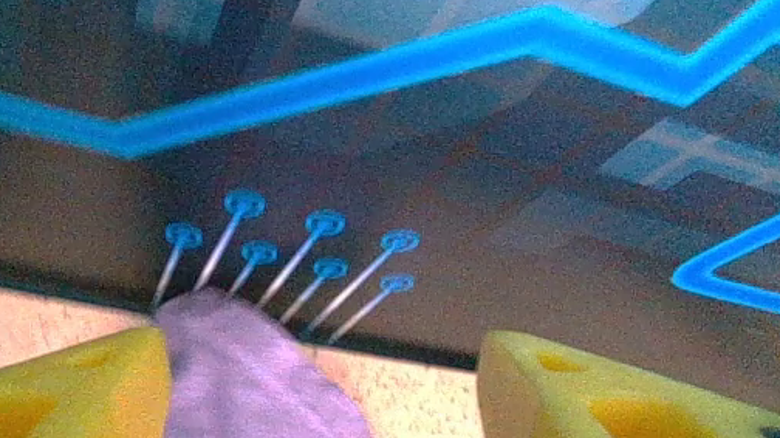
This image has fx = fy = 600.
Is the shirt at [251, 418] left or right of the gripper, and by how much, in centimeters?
Left: 3.4 centimeters.
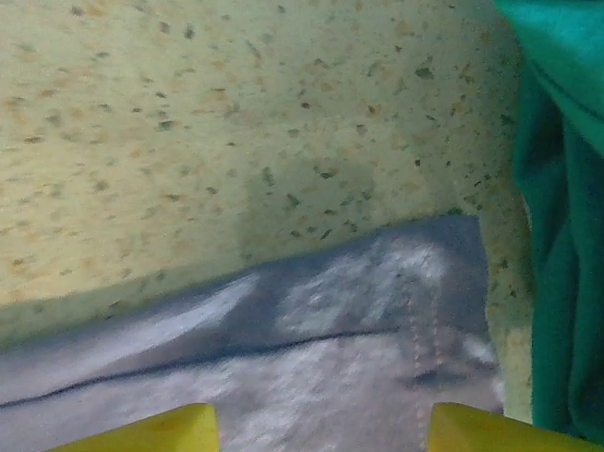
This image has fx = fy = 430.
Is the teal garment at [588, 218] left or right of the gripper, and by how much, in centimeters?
Right: 5.2 centimeters.
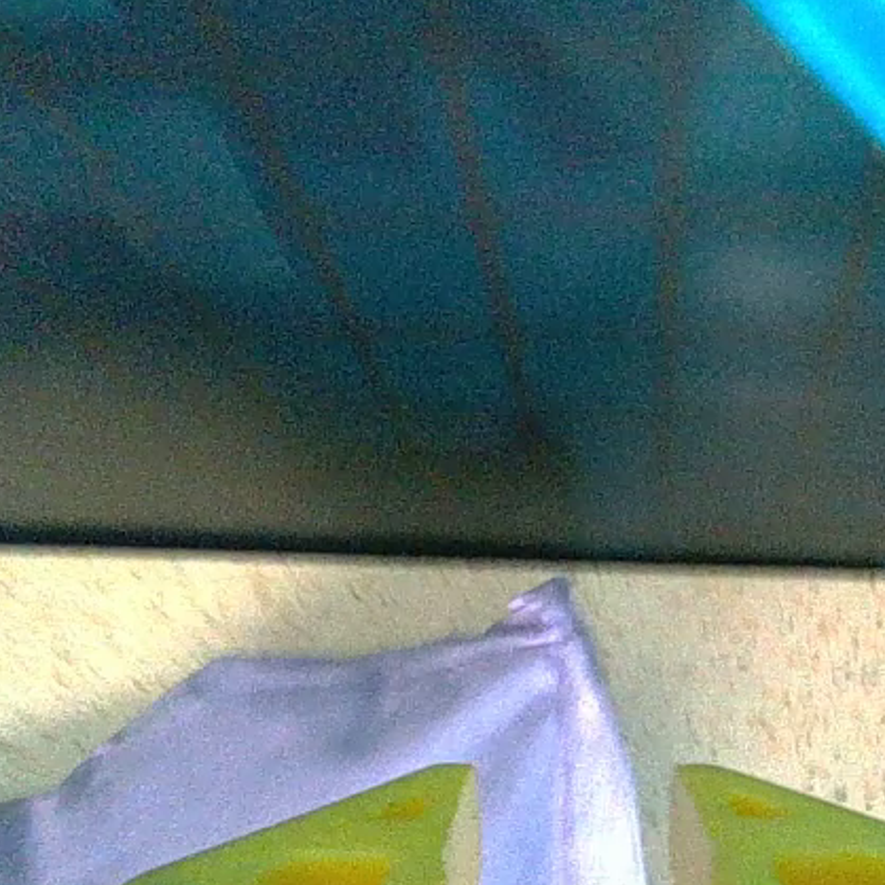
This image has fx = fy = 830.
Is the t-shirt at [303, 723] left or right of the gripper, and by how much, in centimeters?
Left: 8.9 centimeters.
